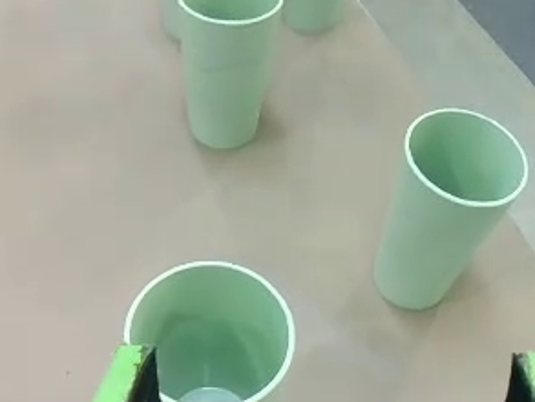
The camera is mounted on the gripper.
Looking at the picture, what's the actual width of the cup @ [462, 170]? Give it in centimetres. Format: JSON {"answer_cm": 7.3}
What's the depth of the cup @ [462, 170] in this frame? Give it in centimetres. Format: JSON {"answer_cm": 48.3}
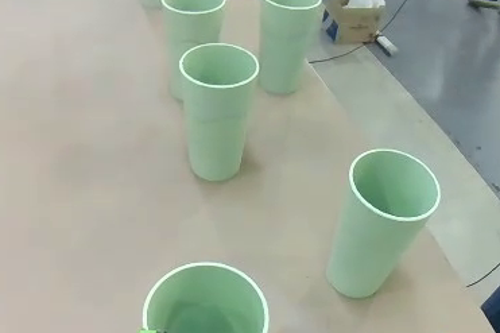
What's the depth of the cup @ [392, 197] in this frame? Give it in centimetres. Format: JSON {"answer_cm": 48.4}
